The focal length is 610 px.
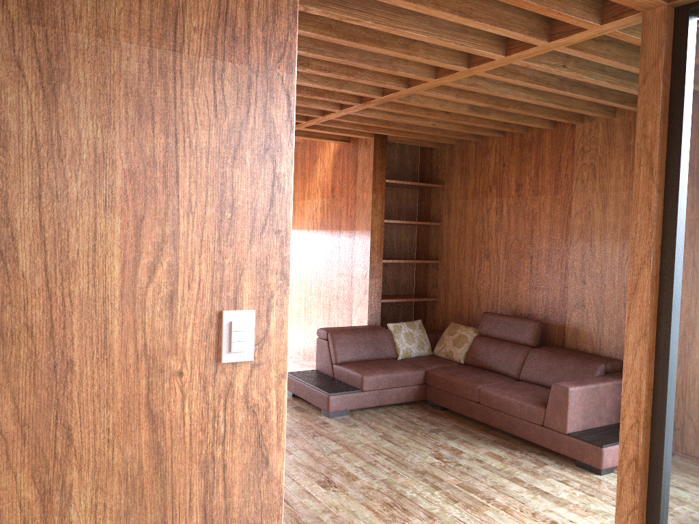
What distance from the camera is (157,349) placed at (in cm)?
137

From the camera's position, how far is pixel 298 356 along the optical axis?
684 cm

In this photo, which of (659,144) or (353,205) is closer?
(659,144)

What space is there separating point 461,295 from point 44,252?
4.86 metres

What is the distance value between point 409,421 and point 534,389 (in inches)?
37.2

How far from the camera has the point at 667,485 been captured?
240 centimetres

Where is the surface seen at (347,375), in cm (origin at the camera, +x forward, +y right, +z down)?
(486, -10, 89)

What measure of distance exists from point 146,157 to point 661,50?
2014mm

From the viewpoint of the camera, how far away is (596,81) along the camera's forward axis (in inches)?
136

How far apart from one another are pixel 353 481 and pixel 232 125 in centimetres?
249

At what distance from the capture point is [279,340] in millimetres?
1526

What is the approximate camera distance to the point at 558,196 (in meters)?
4.83

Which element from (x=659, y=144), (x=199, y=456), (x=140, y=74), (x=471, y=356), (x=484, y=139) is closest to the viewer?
(x=140, y=74)

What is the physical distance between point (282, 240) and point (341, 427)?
307 centimetres

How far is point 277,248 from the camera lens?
1509mm

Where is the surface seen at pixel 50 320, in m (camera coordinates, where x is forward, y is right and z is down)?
(1.25, -0.64, 0.11)

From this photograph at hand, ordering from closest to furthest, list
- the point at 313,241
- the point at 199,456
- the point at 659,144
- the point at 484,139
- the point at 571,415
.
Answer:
the point at 199,456
the point at 659,144
the point at 571,415
the point at 484,139
the point at 313,241

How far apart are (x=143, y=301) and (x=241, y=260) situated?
25cm

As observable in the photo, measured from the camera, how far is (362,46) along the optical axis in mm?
2955

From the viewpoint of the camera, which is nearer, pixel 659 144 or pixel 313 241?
pixel 659 144

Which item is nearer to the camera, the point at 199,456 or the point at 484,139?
the point at 199,456

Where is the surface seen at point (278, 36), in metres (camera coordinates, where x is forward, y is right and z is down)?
(1.48, -0.20, -0.56)

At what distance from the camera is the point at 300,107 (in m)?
4.61
